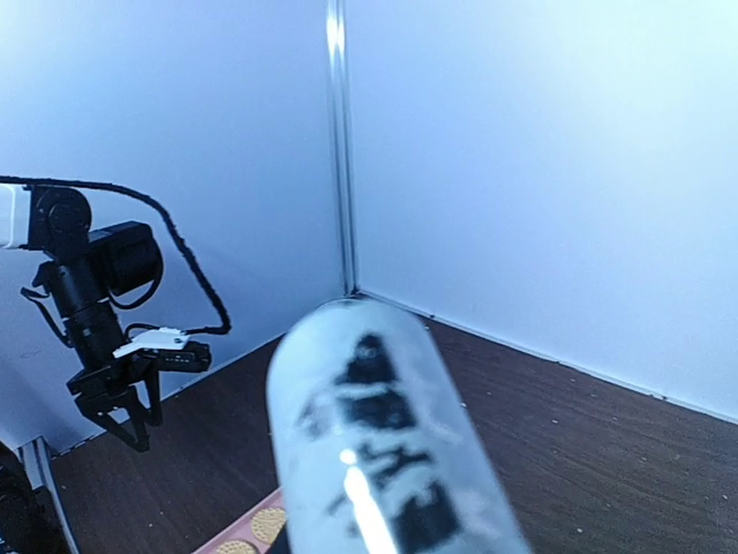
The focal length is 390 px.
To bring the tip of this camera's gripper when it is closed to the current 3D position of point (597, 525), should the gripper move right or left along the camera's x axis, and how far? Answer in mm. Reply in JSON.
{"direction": "right", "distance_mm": 250}

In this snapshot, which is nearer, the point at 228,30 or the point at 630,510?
the point at 630,510

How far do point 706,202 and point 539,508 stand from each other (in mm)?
452

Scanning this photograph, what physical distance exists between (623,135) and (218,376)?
0.73 meters

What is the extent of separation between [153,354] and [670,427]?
2.234 feet

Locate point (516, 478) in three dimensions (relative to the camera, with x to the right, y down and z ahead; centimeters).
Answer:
(17.2, 24.7, 41.1)

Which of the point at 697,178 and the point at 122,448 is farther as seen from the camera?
the point at 122,448

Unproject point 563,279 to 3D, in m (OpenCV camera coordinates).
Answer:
(0.305, 0.008, 0.584)

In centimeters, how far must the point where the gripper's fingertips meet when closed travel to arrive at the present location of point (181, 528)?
41.4

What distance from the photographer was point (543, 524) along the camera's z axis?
346 mm

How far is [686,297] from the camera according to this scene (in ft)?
1.47

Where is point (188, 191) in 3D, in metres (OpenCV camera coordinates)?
(-0.298, -0.134, 0.569)

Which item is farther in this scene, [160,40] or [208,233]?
[208,233]

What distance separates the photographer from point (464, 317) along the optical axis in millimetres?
744

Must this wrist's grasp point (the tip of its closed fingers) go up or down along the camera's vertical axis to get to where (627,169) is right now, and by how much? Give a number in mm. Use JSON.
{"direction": "up", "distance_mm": 204}

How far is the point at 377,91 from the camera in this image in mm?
697

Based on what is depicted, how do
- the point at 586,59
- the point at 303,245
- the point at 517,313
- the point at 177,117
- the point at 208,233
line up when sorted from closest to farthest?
the point at 586,59 < the point at 177,117 < the point at 208,233 < the point at 517,313 < the point at 303,245

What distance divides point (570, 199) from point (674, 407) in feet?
1.24

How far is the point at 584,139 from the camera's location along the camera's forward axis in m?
0.49

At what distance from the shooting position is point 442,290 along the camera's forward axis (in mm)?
759

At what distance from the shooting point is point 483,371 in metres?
0.61

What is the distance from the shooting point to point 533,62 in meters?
0.49

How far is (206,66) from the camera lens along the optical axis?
52.6 cm

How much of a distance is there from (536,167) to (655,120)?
0.663 ft

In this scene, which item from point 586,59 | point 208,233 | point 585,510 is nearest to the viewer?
point 585,510

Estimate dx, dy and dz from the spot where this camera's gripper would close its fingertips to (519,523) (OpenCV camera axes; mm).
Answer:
(158, 220, 260)

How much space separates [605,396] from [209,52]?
83.1 centimetres
